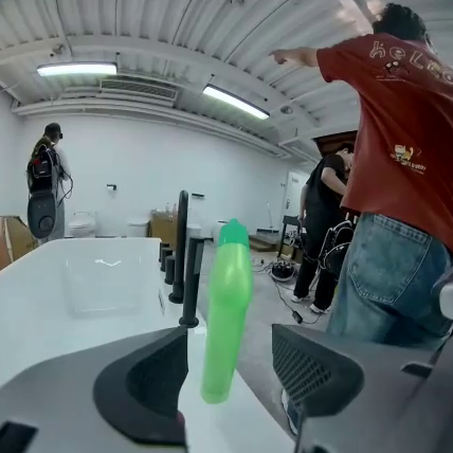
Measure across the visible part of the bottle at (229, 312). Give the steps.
Real size ≈ 3.3 cm
Endpoints: (208, 310), (245, 314)
Apparent size = √((245 - 208)² + (314 - 310)²) = 37 px
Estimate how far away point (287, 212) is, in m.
4.460
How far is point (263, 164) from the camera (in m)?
3.707
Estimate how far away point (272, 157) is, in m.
3.789
